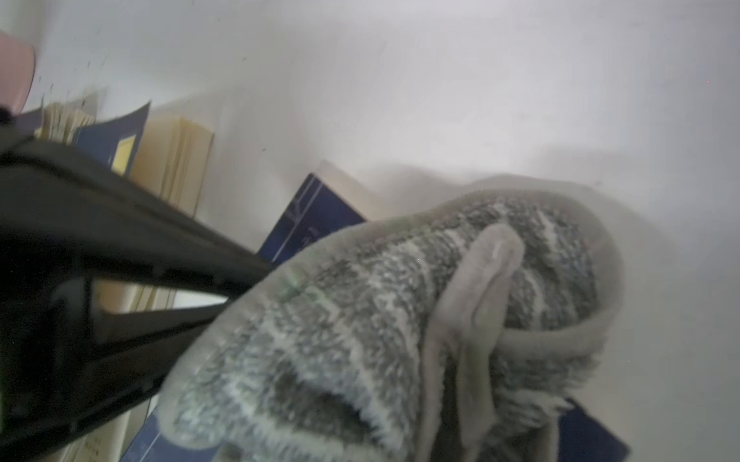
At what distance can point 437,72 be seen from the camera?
0.417 ft

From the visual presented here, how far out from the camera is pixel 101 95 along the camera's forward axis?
0.273 metres

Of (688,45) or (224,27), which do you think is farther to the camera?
(224,27)

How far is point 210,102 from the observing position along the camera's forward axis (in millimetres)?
203

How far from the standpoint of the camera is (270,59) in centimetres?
18.1

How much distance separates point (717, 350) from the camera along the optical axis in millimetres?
79

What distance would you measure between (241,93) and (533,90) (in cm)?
15.3

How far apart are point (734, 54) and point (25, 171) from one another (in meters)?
0.189

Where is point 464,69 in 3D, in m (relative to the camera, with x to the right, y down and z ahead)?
(0.036, -0.057, 0.122)

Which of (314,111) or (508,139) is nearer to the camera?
(508,139)

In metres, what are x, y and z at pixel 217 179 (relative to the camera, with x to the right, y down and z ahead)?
(-0.083, -0.027, 0.190)

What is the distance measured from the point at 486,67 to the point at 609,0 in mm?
43

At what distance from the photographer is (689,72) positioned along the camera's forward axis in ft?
0.296

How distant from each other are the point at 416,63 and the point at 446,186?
5.2cm

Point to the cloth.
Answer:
(387, 344)

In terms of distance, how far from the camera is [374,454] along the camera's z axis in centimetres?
7.3

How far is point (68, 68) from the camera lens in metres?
0.309

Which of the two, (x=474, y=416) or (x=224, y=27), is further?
(x=224, y=27)

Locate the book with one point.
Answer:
[315,221]
